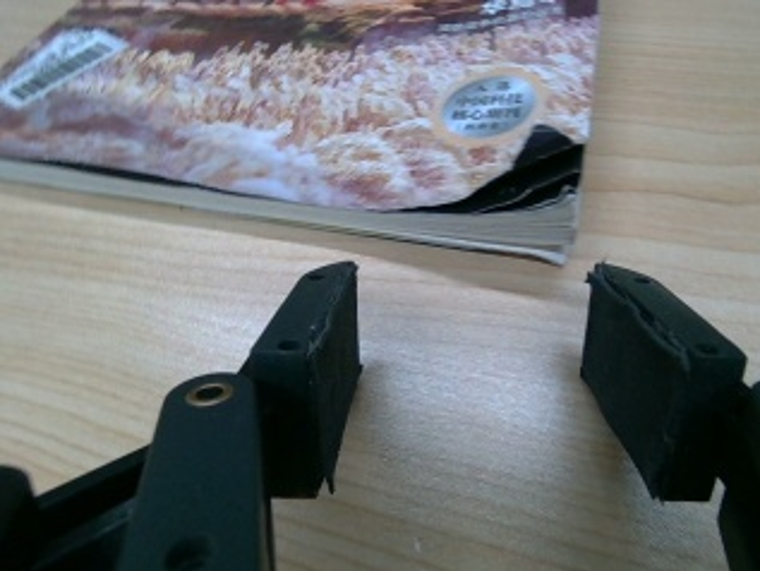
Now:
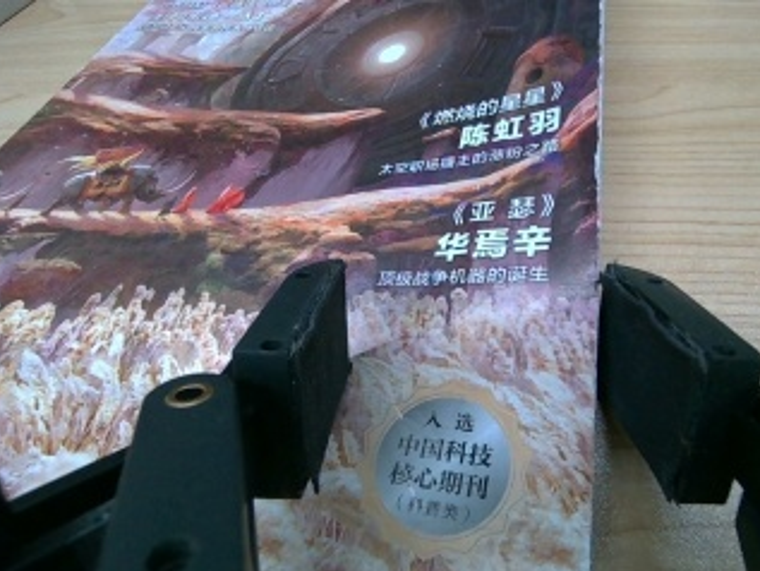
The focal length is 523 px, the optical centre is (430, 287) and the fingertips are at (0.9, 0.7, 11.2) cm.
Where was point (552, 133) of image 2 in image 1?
out of view
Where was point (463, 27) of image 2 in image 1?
out of view
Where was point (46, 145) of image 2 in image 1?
out of view
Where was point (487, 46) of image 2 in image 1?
out of view
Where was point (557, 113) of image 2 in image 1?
out of view
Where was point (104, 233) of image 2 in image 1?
[221, 16]
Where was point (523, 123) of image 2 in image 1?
out of view
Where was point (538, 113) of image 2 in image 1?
out of view
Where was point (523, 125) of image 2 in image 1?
out of view
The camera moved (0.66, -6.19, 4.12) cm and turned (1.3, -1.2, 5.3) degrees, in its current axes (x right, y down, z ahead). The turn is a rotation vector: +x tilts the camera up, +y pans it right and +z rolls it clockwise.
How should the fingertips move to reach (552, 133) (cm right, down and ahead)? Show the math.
Match in image 1: out of view, so can't triangulate
Depth by eye ≈ 10.6 cm
Right of the camera = (x - centre x) × depth / focal length = (552 - 430) × 10.6 / 523 = 2.5 cm
Down from the camera = (y - centre y) × depth / focal length = (133 - 287) × 10.6 / 523 = -3.1 cm
Offset = (right, down, depth) - fingertips = (2.5, -3.1, 10.6) - (0.9, 0.7, 11.2) = (1.6, -3.8, -0.6) cm
Between the fingers? no
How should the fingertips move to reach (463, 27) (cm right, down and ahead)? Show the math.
Match in image 1: out of view, so can't triangulate
Depth by eye ≈ 15.7 cm
Right of the camera = (x - centre x) × depth / focal length = (463 - 430) × 15.7 / 523 = 1.0 cm
Down from the camera = (y - centre y) × depth / focal length = (27 - 287) × 15.7 / 523 = -7.8 cm
Offset = (right, down, depth) - fingertips = (1.0, -7.8, 15.7) - (0.9, 0.7, 11.2) = (0.1, -8.5, 4.5) cm
Between the fingers? no
